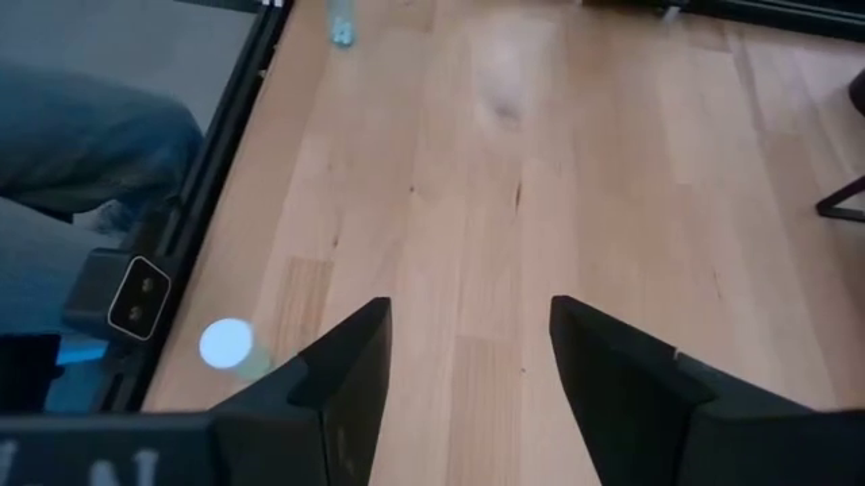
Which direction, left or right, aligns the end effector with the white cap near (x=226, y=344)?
Left, judging by the image.
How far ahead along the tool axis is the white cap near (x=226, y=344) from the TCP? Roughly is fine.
About 0.10 m.
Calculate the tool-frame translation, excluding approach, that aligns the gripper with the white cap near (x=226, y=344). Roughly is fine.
The gripper should go 0.12 m left and 0.08 m down.
